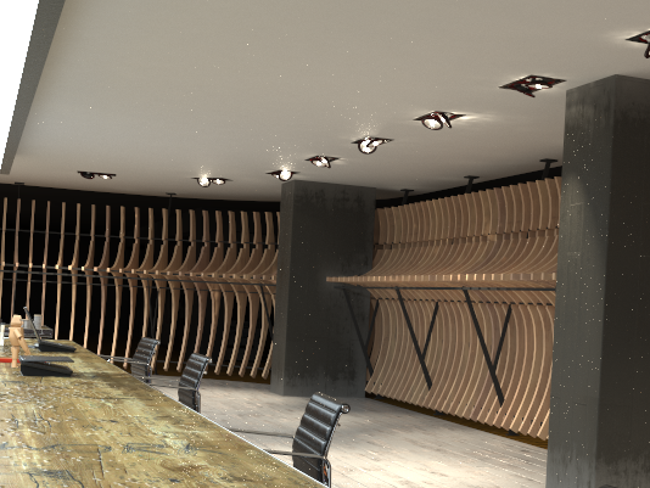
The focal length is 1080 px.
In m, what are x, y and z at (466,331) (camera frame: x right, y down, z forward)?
(1.56, 0.97, 11.80)

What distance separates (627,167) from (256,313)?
1000 centimetres

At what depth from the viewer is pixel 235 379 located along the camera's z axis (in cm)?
1658

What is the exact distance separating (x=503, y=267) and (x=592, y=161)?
363 cm

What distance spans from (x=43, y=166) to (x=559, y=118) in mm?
8008

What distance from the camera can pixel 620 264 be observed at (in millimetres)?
6783

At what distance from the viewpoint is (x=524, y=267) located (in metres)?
10.0

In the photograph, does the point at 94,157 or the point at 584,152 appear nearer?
the point at 584,152

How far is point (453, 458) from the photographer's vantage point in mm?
8702

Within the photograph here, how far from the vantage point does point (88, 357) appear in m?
7.66

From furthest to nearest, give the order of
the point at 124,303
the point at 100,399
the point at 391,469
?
the point at 124,303, the point at 391,469, the point at 100,399

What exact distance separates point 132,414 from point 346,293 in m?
9.80

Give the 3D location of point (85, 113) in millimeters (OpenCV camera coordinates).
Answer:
(-2103, -1146, 9910)

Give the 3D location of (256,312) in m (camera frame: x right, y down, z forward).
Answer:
(-1.01, 1.02, 16.25)

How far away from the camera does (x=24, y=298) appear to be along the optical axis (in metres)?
32.2

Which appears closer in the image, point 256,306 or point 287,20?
point 287,20

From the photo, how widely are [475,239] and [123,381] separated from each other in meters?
6.78

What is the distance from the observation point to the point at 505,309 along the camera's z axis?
1075 centimetres

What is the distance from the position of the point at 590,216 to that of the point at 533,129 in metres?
2.24

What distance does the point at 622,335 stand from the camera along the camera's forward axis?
6771mm

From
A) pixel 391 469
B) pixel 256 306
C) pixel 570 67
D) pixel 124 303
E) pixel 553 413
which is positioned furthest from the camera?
pixel 124 303

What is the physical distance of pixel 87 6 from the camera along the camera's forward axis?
620 centimetres

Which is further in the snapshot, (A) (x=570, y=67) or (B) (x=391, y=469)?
(B) (x=391, y=469)
